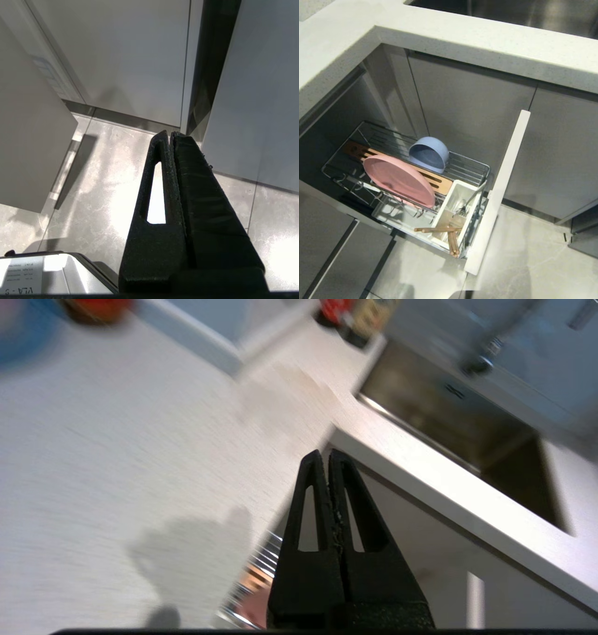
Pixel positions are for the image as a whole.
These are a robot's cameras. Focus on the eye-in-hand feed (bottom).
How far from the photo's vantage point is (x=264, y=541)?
0.307 metres
